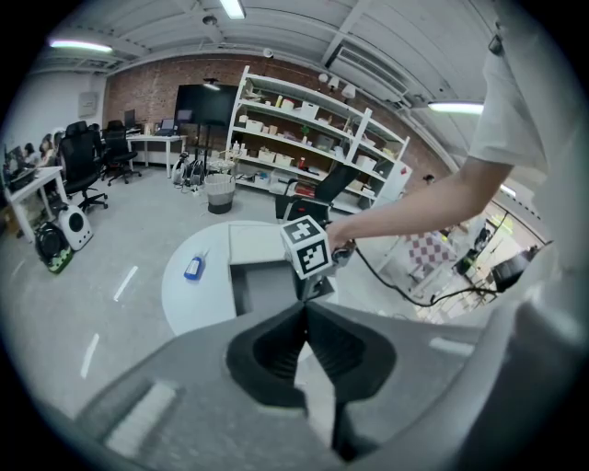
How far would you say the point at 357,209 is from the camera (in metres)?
3.04

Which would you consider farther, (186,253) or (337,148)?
(337,148)

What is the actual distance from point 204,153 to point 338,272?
9.679 feet

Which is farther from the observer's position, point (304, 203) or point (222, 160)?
point (222, 160)

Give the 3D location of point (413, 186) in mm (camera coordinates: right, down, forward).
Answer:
(3236, -1365, 3175)

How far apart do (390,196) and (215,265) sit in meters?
3.45

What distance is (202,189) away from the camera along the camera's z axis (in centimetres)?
189.3

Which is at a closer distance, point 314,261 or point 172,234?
point 314,261

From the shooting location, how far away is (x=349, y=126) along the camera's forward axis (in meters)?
2.02

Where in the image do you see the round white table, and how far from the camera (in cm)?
(197, 298), 25.5 cm

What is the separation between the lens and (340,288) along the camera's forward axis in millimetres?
1312

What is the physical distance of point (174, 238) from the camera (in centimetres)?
107.3

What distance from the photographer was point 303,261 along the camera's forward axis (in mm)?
223

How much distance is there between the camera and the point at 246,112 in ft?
6.26

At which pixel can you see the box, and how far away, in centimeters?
[263,275], 36.0 centimeters

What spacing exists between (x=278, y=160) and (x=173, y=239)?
1858mm

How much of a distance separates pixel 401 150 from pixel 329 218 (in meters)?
2.02

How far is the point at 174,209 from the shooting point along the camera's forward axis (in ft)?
4.50

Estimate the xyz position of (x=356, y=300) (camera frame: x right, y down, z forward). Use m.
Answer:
(0.563, 0.656, 1.241)
